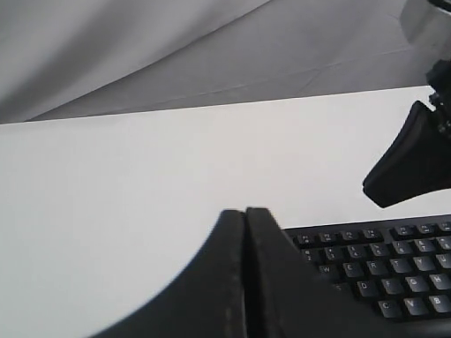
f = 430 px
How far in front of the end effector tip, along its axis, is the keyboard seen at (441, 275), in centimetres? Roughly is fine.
That'd be 18cm.
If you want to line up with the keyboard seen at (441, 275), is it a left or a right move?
Right, no doubt.
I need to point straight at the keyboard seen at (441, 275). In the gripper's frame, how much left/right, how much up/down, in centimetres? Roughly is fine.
Move 15cm to the right and 15cm down.
